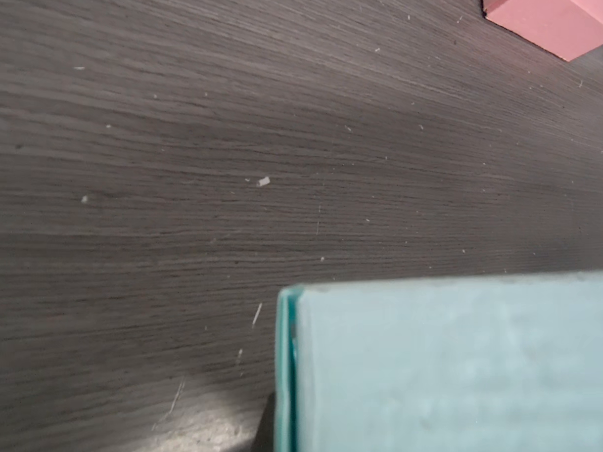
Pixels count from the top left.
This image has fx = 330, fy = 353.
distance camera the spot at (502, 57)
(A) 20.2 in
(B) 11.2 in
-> B
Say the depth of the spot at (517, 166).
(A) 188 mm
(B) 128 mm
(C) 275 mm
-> C
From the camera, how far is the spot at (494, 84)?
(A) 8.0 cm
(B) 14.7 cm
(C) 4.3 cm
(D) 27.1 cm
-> D
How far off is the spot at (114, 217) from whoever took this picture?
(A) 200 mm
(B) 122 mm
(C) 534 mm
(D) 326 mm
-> B
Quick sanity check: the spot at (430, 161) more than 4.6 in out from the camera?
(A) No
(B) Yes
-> B
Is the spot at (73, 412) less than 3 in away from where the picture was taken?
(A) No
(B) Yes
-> A
